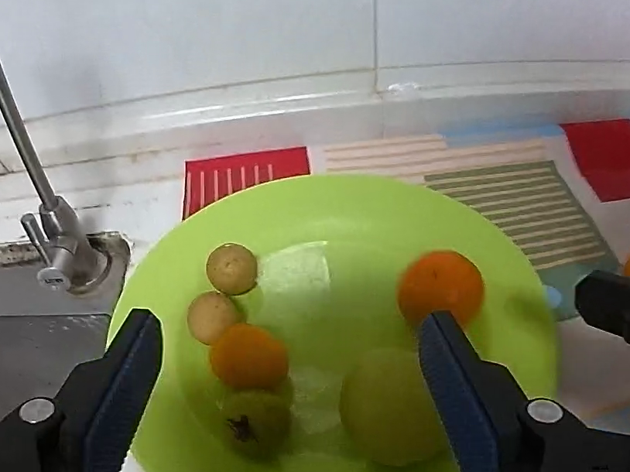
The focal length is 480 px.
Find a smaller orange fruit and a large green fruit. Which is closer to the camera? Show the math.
Smaller orange fruit: at (247, 354), depth ≈ 19.6 cm
Large green fruit: at (385, 404), depth ≈ 15.6 cm
Depths: 15.6 < 19.6
Closer to the camera: large green fruit
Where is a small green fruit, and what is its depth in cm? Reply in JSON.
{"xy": [258, 416], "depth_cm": 17.4}
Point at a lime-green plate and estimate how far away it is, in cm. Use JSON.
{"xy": [335, 211], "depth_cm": 28.8}
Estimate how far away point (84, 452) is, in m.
0.067
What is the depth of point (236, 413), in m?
0.176
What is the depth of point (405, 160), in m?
0.329
